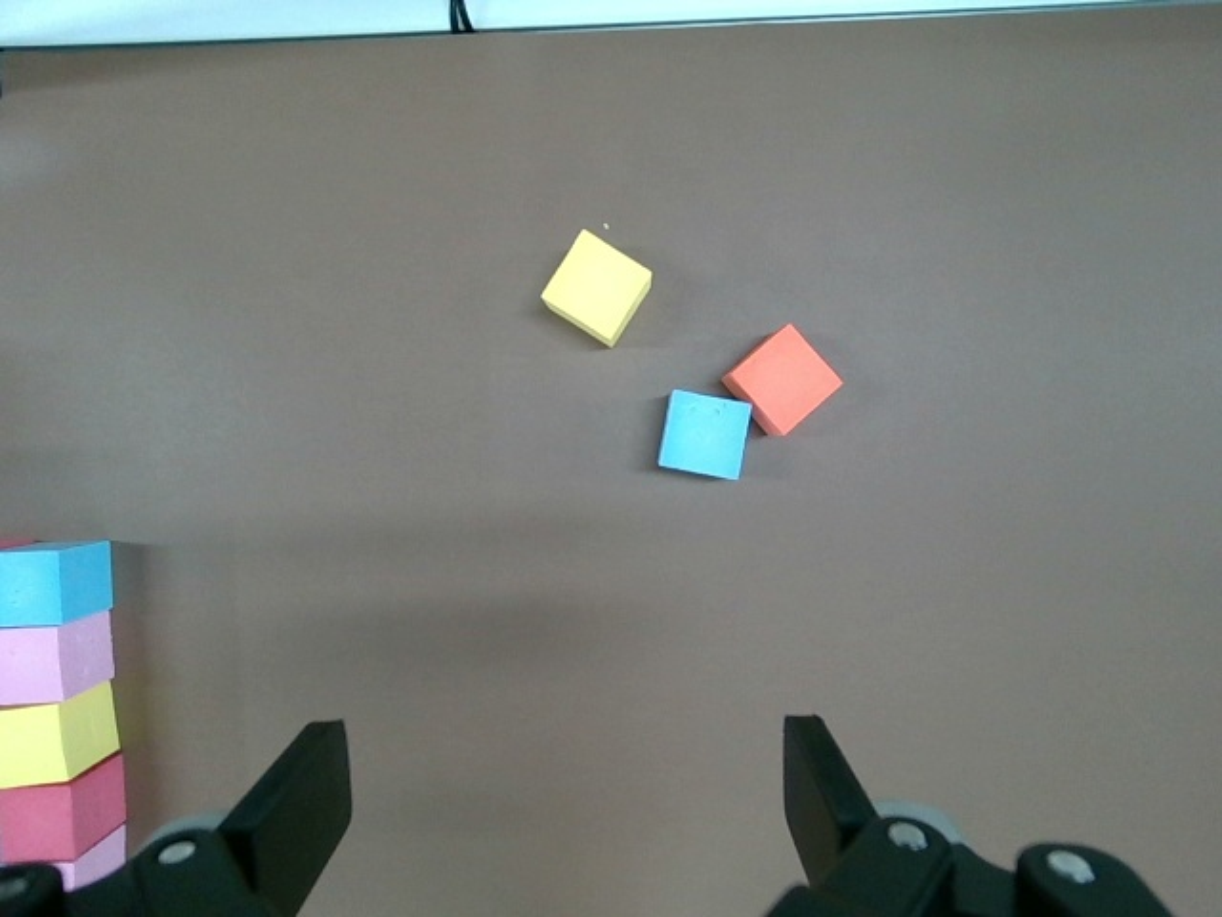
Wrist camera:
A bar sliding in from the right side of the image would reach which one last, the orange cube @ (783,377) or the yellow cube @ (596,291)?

the yellow cube

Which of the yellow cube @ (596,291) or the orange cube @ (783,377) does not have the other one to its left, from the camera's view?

the yellow cube

